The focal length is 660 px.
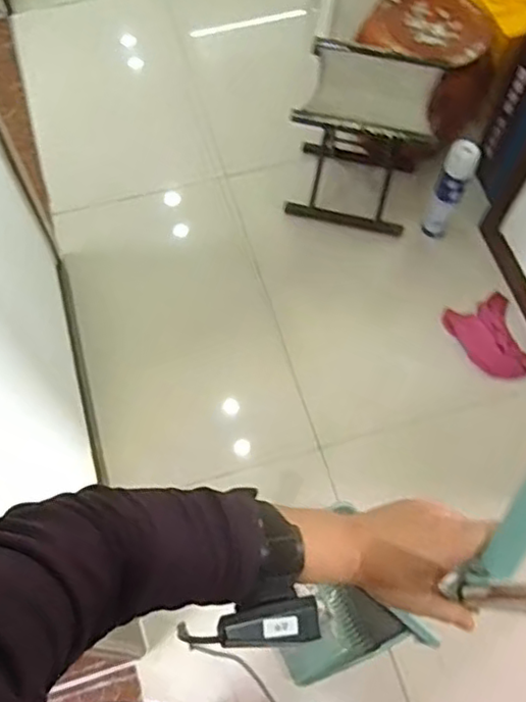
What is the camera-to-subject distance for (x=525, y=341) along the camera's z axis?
1594mm

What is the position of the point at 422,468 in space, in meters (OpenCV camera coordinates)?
(0.398, 0.295, 1.654)

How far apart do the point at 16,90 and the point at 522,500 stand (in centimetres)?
189.6

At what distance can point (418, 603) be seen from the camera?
1.638 feet

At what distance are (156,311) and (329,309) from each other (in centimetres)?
50.1

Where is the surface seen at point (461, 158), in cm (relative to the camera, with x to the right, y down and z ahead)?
(44.3, -42.9, 150.4)

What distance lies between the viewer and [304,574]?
461 millimetres

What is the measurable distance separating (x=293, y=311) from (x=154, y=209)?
503 millimetres

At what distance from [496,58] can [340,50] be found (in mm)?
418

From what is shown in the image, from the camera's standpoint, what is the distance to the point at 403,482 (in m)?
1.668

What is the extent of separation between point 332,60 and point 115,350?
927 millimetres

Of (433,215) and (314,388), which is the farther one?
(314,388)

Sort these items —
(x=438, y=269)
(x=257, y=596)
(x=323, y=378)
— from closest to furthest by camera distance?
(x=257, y=596), (x=438, y=269), (x=323, y=378)

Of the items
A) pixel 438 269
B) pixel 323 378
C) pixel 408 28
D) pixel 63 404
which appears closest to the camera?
pixel 63 404

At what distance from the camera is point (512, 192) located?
5.089 feet

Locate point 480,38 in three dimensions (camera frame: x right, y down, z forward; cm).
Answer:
(52.3, -75.1, 163.0)

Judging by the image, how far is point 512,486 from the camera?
1.559 m

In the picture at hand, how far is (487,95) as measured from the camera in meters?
1.708

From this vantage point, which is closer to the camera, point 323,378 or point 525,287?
point 525,287

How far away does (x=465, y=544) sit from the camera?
0.500 metres

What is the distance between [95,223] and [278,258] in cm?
53.0

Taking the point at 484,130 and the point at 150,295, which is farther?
the point at 150,295

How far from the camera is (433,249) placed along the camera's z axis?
1.737 metres
